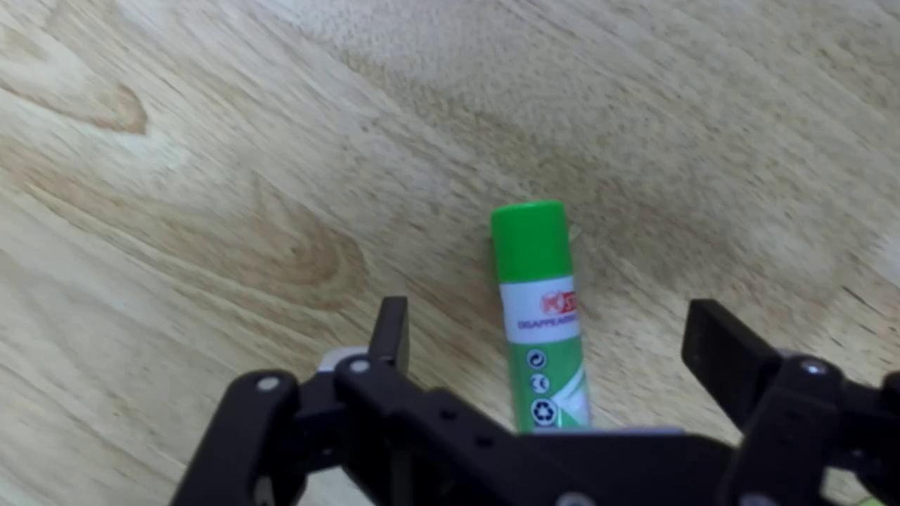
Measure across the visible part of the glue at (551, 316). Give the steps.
Real span ≈ 2.4 cm
Edge pixels: (504, 322), (578, 313)
Span in pixels = sqrt((578 - 504)^2 + (322 - 313)^2) = 75 px
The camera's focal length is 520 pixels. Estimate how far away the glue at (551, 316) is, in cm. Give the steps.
Distance from the camera = focal length * real span / span in pixels = 520 * 2.4 / 75 = 16.6 cm
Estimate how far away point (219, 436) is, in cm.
9.2
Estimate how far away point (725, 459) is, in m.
0.088
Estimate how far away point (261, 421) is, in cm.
9.6
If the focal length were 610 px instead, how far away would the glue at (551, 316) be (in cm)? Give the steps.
Distance from the camera = focal length * real span / span in pixels = 610 * 2.4 / 75 = 19.5 cm
